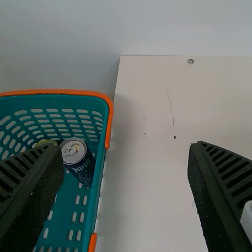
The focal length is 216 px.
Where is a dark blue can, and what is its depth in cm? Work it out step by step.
Pixel: (80, 162)
Edges: (68, 169), (92, 155)
Span in pixels = sqrt((92 - 68)^2 + (169 - 155)^2) = 28 px
Physical span: about 5.1 cm
Depth = focal length * physical span / span in pixels = 216 * 5.1 / 28 = 39.3 cm
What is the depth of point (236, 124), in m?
0.418
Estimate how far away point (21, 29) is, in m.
0.479
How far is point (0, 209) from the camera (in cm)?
7.2
